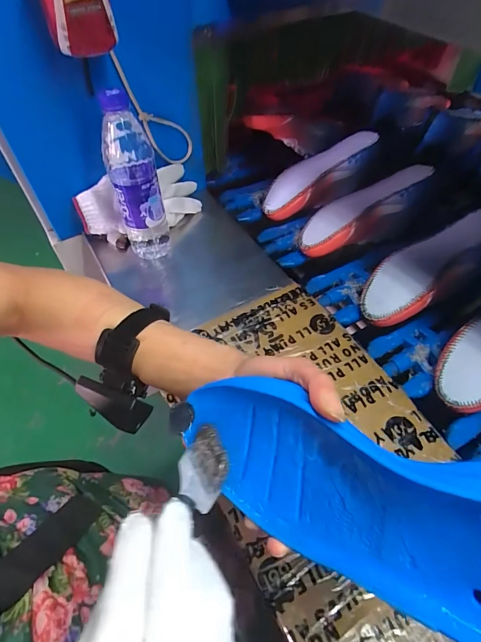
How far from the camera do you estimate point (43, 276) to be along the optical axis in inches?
13.31

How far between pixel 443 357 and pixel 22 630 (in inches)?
19.51

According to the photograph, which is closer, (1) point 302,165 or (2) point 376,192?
(2) point 376,192

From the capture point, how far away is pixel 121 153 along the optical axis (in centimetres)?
46.3

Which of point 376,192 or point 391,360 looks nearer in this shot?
point 391,360

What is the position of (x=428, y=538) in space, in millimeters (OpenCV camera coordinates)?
(98, 113, 190)

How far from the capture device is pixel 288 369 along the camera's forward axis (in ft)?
0.86

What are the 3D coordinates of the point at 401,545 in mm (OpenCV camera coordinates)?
(87, 122, 198)

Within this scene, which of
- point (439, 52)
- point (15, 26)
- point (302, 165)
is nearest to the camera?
point (15, 26)

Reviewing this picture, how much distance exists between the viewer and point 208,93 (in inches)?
25.15

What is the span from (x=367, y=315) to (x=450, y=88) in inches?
30.06

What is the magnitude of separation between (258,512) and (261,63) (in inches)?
29.37

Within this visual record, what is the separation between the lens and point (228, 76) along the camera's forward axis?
0.61 m

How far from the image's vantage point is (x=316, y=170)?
67.7cm

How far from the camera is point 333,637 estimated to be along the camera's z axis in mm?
300

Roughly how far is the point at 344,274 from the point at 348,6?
1.452 ft

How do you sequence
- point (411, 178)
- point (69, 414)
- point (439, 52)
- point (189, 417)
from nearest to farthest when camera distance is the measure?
point (189, 417) → point (411, 178) → point (439, 52) → point (69, 414)

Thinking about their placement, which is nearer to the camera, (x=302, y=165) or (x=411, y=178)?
(x=411, y=178)

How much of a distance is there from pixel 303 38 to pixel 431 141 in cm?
32.3

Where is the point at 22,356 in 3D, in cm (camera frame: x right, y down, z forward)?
(-78.4, 12.7, 131.1)

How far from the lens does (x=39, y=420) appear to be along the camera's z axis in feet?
4.14

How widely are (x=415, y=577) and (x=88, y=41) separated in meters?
0.54

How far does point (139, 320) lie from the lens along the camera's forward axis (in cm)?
32.4
